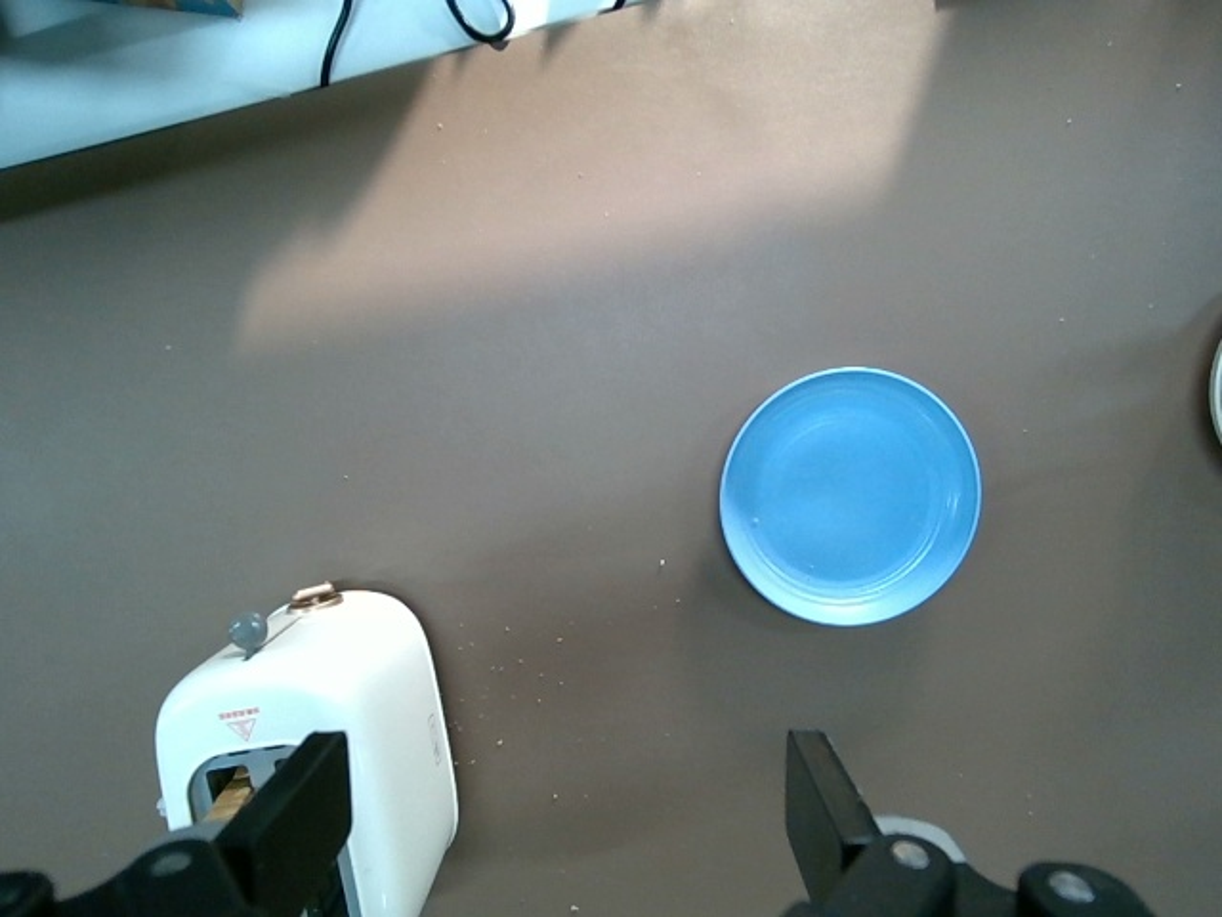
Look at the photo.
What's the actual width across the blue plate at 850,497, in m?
0.198
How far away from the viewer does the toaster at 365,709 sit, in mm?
449
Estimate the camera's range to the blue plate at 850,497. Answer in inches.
22.7
